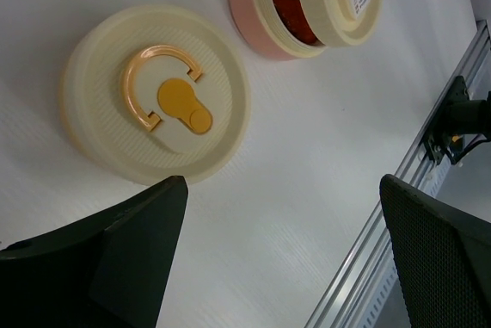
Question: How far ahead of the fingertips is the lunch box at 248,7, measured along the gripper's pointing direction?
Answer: For the fingertips to be even with the lunch box at 248,7, the arm must advance 0.19 metres.

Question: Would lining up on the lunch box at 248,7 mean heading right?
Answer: Nope

